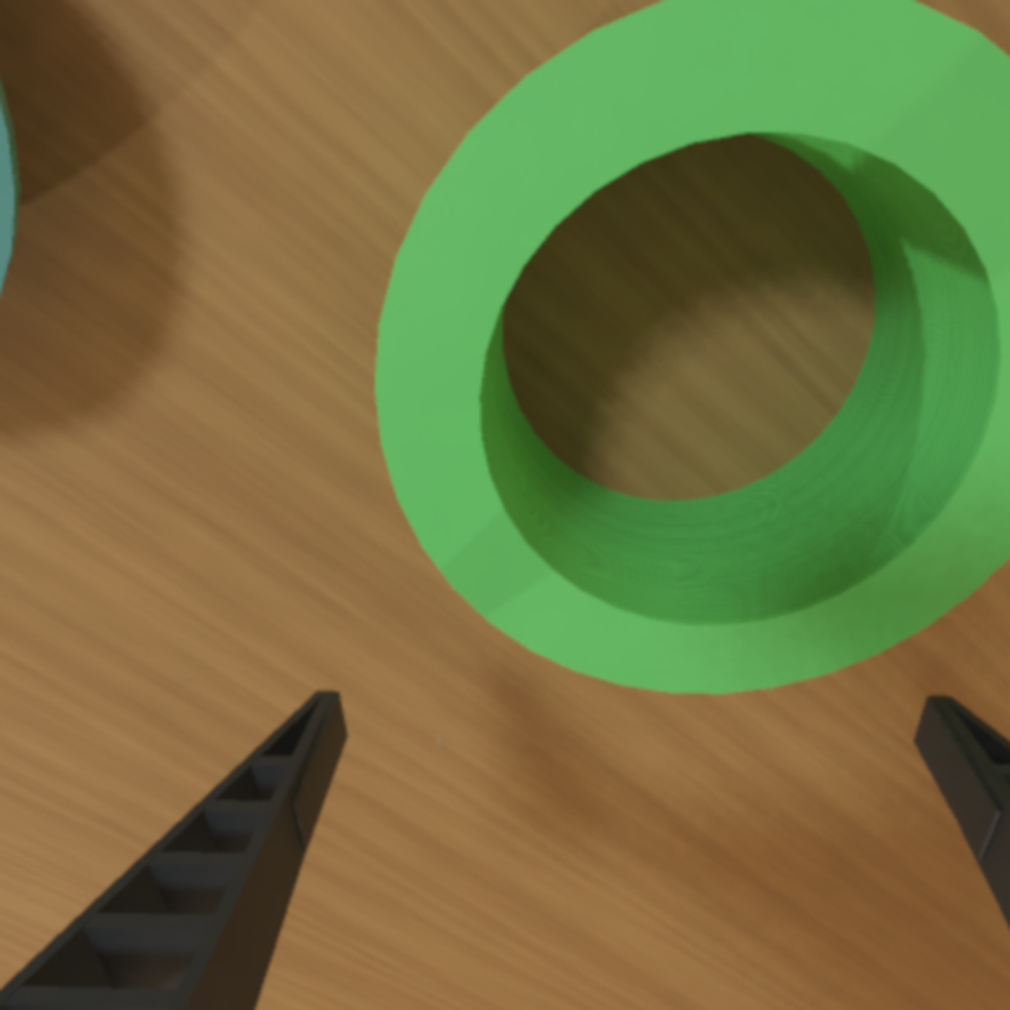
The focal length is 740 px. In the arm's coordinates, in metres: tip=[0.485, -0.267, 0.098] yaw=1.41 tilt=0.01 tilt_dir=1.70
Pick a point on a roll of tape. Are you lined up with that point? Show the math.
Roll of tape: pixel (916, 414)
Spot straight below the gripper: (624, 683)
Error right in the picture ~ 0.052 m
Error up in the picture ~ 0.044 m
Picture right, in the arm's axes = (cos(yaw), sin(yaw)) = (cos(1.41), sin(1.41)) = (0.160, 0.987)
Picture up, in the arm's axes = (-sin(yaw), cos(yaw)) = (-0.987, 0.160)
Move = error right * picture right + error up * picture up = 0.052 * (0.160, 0.987) + 0.044 * (-0.987, 0.160) = (-0.035, 0.058) m
Goal = tip + move = (0.485, -0.267) + (-0.035, 0.058) = (0.450, -0.209) m
Distance to move = sqrt((-0.035)**2 + 0.058**2) = 0.068 m
Lined up (within 0.02 m)? 0.068 >= 0.02, so no
